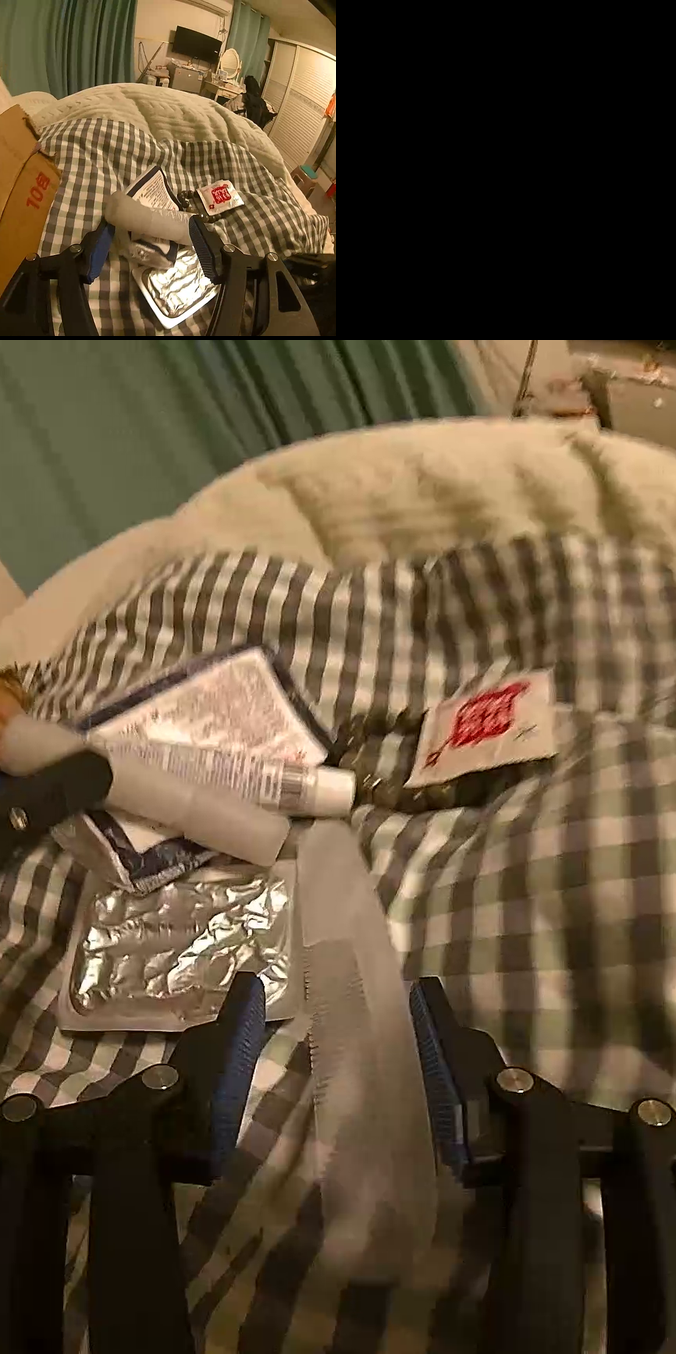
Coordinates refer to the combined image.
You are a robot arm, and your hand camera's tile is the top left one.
i need the depth for the surface at (20, 170)
Give it in millimetres. Format: JSON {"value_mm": 69}
Determine whether the checked cloth at (106, 150) is positioned at a distance of less than 150 millimeters from the camera. Format: JSON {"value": false}
depth of the surface at (280, 222)
Give it in millimetres. Format: JSON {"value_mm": 180}
Compute the depth of the foil blister sheet at (176, 289) in camera coordinates. Give it in millimetres. Format: JSON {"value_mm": 111}
Less than 600 millimeters from the camera: is that where the cream blanket at (170, 111) is? Format: JSON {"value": true}
The surface at (105, 152) closer than the surface at (280, 165)? Format: JSON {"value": true}
For this image, determine the depth of the surface at (186, 279). Give it in millimetres. Format: JSON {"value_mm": 122}
